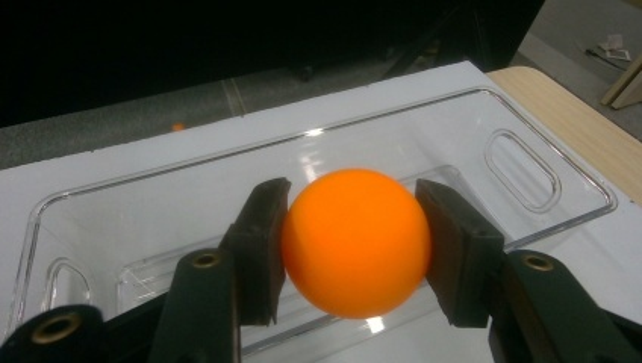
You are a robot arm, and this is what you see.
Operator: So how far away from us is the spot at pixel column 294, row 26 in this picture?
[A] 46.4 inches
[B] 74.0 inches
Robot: A
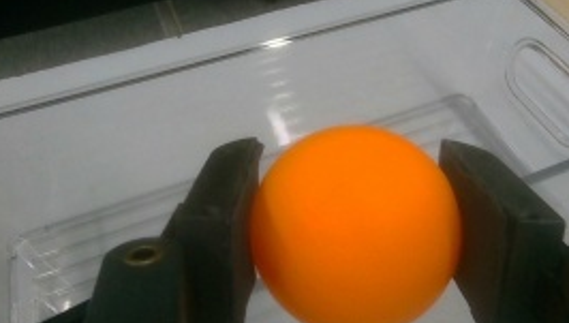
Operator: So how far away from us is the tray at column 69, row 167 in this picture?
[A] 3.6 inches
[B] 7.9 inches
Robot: B
